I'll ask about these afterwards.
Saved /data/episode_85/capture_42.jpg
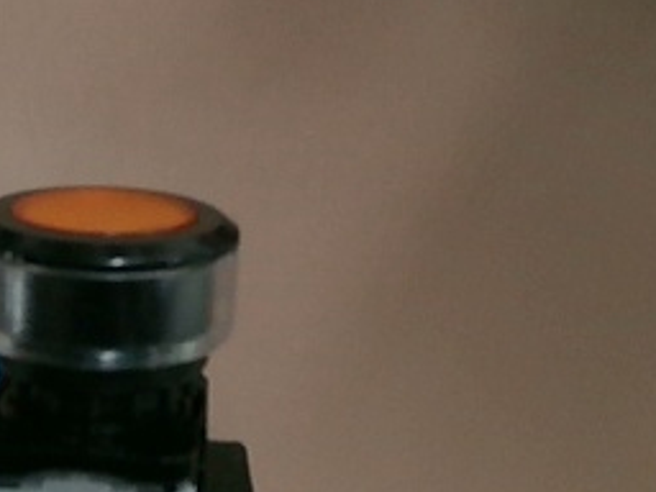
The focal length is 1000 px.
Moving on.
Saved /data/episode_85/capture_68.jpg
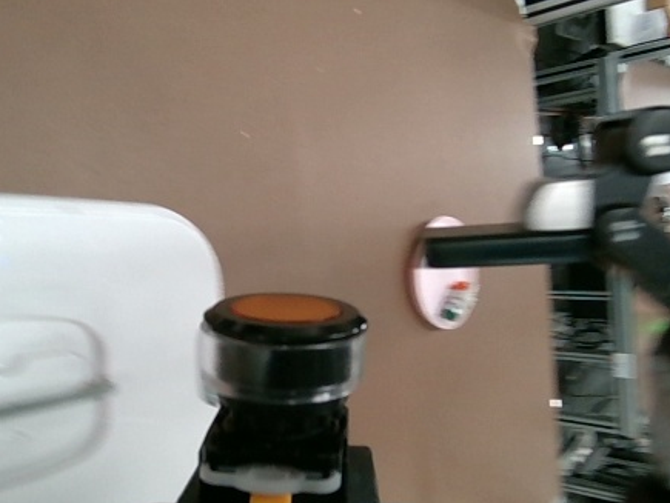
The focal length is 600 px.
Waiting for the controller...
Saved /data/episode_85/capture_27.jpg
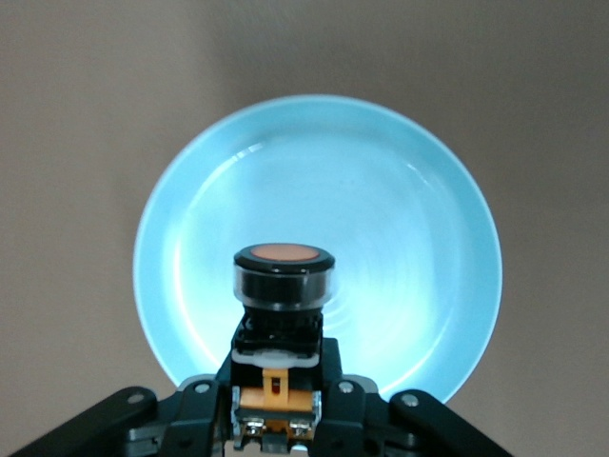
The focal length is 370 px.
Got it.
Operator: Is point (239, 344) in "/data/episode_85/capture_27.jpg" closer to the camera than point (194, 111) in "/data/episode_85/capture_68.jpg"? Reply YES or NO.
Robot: YES.
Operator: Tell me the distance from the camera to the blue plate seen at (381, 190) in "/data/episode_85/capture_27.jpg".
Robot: 19.0 cm.
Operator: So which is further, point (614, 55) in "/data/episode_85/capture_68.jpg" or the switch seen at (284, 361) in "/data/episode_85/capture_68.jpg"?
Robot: Point (614, 55) in "/data/episode_85/capture_68.jpg".
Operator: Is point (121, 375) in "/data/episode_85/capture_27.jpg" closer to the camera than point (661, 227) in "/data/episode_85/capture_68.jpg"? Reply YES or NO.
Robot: NO.
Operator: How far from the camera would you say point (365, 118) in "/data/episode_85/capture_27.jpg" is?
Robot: 17.7 cm.
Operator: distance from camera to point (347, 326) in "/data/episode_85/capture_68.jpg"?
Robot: 12.0 cm.
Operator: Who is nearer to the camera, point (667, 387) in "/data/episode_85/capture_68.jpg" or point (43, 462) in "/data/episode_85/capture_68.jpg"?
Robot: Point (667, 387) in "/data/episode_85/capture_68.jpg".
